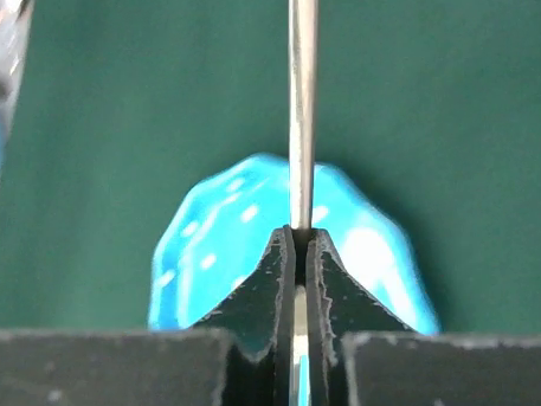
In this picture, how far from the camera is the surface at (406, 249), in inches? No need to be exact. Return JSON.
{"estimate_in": 10}
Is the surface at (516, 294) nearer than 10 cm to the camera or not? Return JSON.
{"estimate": false}
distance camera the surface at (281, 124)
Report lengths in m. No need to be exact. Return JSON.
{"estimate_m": 0.31}
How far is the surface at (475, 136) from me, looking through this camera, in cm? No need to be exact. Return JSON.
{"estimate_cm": 25}
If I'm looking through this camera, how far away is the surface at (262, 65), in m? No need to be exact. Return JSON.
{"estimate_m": 0.32}
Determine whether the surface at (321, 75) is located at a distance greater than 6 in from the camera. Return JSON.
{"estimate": true}
